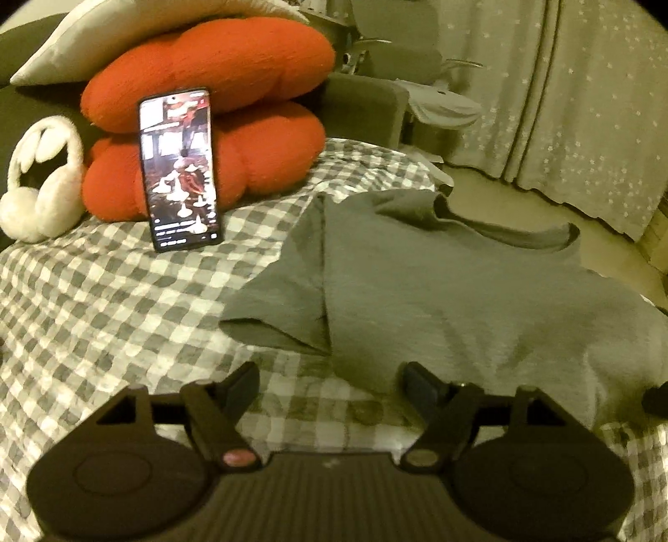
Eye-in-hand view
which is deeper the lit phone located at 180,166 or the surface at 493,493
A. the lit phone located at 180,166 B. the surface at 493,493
A.
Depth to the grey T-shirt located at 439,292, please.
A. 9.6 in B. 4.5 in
A.
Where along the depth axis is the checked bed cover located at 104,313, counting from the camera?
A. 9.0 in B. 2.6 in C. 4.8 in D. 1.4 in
A.
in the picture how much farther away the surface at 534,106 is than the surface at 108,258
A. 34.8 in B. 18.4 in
A.
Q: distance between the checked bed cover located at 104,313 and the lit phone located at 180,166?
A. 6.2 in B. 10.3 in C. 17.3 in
A.
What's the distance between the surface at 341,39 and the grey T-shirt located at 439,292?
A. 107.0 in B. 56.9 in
B.
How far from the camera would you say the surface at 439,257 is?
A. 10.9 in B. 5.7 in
A.
